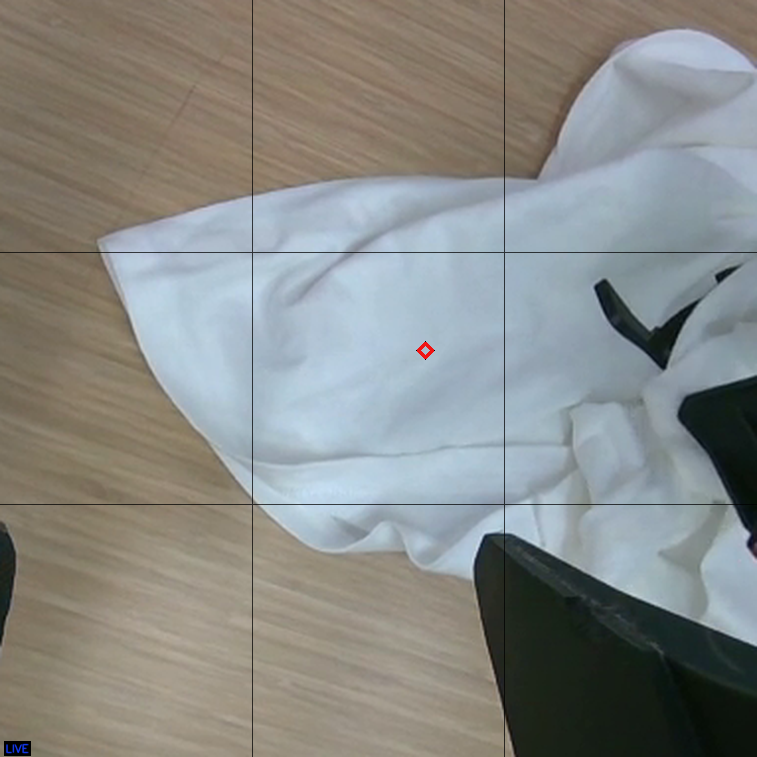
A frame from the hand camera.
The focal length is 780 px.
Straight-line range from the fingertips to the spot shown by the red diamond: 23.0 centimetres.
